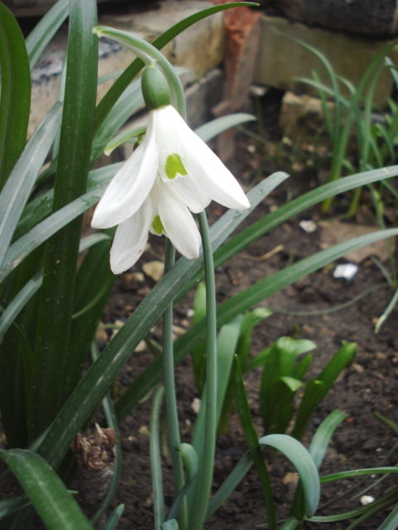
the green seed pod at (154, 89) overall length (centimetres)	1
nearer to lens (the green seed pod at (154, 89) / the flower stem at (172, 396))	green seed pod
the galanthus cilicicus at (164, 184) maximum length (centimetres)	5
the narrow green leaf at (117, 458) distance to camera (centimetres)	27
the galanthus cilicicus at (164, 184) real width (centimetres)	3
